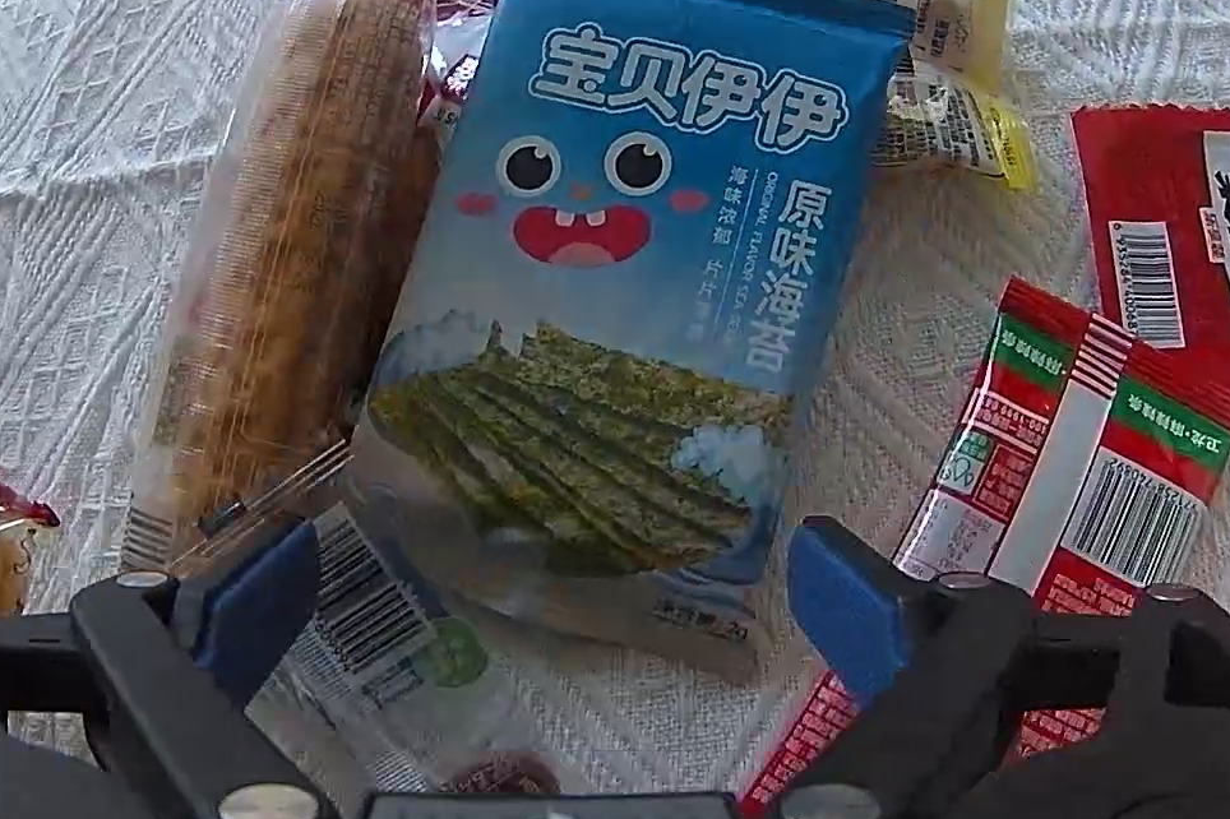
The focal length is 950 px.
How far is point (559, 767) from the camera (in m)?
0.19
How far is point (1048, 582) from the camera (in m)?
0.17
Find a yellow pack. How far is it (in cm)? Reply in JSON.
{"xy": [943, 84], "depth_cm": 21.0}
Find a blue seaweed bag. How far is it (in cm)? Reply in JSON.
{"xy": [629, 276], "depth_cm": 19.1}
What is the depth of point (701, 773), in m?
0.18
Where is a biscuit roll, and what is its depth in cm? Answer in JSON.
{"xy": [297, 263], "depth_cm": 20.0}
